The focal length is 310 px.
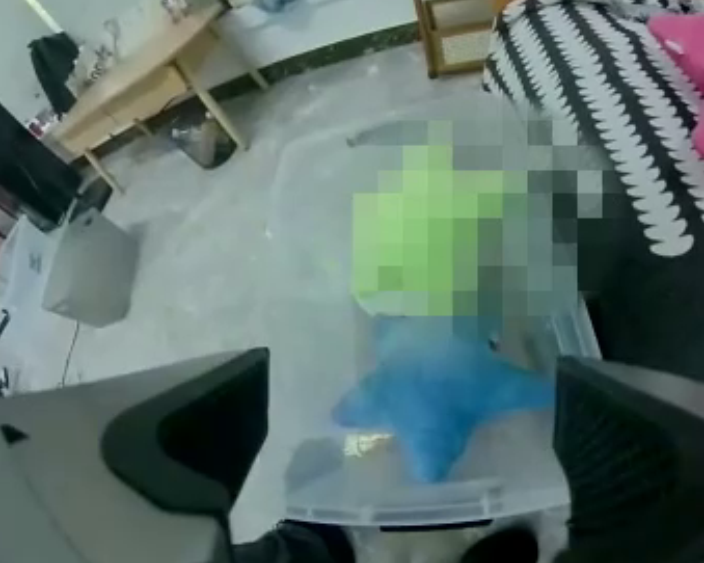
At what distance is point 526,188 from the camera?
41.0cm

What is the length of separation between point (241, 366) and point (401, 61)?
1333 millimetres

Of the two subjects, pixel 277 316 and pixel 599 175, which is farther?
pixel 277 316

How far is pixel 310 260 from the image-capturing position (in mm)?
853

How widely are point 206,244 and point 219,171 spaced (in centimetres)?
33.7

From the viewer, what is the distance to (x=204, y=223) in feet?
3.595

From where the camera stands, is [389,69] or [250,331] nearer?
[250,331]

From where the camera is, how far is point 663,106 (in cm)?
22.9

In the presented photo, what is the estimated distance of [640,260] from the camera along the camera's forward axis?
0.238 metres

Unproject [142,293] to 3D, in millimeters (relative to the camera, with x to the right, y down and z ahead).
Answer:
(-762, 74, 1091)

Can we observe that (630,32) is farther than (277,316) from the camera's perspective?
No

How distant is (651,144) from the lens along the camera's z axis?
0.236m

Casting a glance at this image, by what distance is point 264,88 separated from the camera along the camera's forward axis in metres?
1.315

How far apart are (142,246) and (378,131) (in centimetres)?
111.7

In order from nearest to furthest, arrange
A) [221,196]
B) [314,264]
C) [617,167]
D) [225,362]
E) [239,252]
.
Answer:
[225,362], [617,167], [314,264], [239,252], [221,196]

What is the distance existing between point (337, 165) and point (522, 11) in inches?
19.16

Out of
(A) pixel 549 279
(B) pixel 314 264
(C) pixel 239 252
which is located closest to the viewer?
(A) pixel 549 279

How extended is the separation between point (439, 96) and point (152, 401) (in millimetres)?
1107

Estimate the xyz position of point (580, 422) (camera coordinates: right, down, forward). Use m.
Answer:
(0.055, 0.039, 0.067)

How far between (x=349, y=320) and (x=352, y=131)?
1.388ft

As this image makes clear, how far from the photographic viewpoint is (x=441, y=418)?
1.416ft

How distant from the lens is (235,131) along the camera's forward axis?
112.0cm

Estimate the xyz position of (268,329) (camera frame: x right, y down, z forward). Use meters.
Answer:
(-0.213, 0.125, 0.831)
